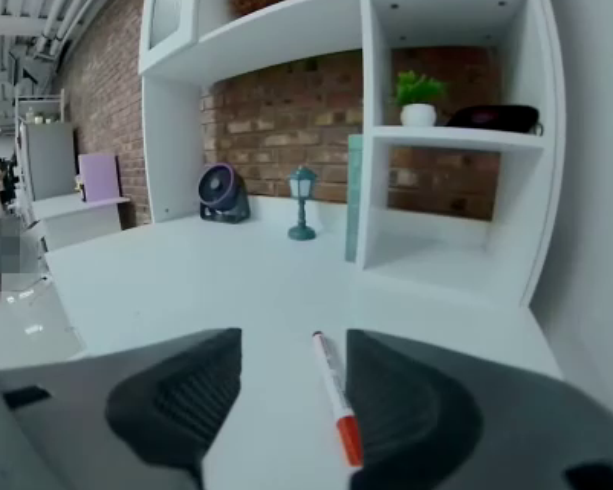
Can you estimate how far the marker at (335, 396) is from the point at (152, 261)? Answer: 446 millimetres
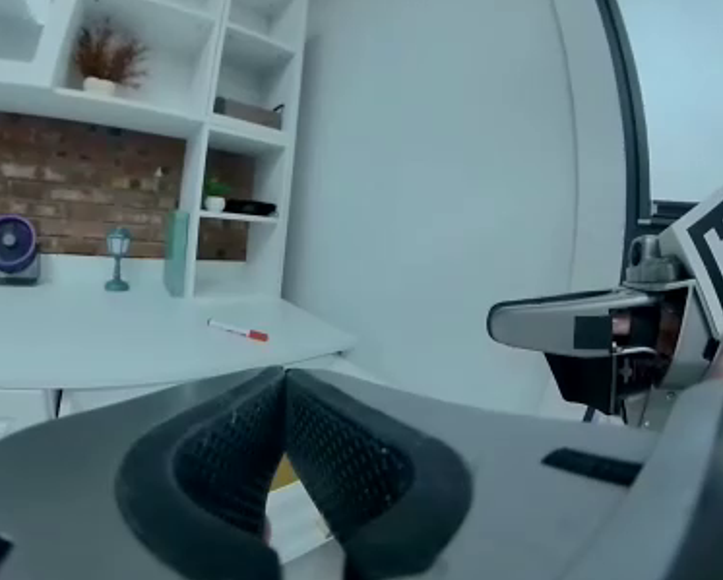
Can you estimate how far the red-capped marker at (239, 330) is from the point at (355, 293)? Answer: 447 millimetres
